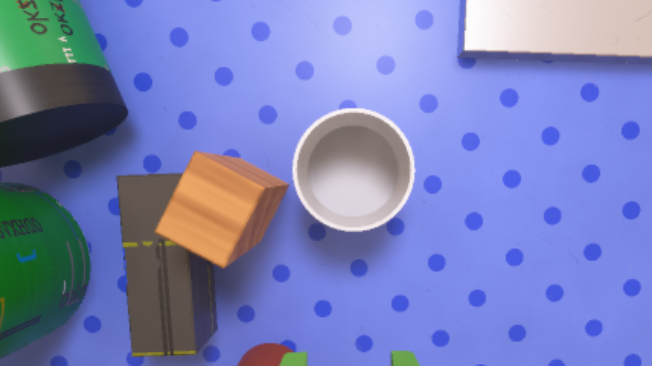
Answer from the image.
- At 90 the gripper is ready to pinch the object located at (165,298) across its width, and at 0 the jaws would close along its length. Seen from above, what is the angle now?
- 88 deg
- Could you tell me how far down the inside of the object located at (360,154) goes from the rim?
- 0.05 m
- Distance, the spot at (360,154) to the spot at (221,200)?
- 0.09 m
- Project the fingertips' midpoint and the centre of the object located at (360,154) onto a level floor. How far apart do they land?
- 0.04 m
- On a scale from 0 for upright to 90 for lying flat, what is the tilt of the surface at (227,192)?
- 90 deg
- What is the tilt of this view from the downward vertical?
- 3 deg
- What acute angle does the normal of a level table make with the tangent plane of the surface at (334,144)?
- 90 deg
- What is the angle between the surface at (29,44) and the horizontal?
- 42 deg
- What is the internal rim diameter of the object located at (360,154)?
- 0.04 m
